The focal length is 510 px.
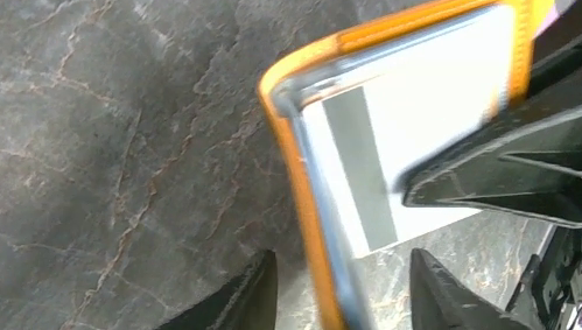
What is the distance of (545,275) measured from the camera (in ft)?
1.210

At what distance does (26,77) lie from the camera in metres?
0.140

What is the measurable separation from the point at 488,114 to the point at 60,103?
12.8cm

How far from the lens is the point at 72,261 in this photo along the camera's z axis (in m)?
0.147

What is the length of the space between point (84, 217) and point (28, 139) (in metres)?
0.025

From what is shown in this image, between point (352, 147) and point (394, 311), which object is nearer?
point (352, 147)

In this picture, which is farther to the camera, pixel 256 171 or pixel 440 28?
pixel 256 171

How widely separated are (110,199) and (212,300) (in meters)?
0.065

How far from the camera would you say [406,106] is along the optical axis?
0.481 feet

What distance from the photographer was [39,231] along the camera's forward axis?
5.57 inches

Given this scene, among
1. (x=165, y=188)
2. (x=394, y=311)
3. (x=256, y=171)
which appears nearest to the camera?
(x=165, y=188)

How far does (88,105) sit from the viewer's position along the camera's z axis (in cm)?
15.1

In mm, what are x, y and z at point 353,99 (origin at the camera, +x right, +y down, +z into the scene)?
(18, -18, 138)

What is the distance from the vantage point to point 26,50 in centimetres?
14.1

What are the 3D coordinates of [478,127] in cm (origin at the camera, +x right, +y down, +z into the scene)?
(6.3, -1.3, 16.3)

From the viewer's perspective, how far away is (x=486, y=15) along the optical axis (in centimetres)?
13.5

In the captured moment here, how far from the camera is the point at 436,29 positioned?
0.134 meters

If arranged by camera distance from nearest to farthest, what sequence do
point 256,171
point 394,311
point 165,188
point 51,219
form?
point 51,219 → point 165,188 → point 256,171 → point 394,311

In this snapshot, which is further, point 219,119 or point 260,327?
point 219,119

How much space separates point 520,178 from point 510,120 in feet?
0.100

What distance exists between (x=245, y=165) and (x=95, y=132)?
0.054 m

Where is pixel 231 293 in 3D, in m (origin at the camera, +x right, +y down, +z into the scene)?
(-0.012, 0.027, 0.107)

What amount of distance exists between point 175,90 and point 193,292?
67 millimetres
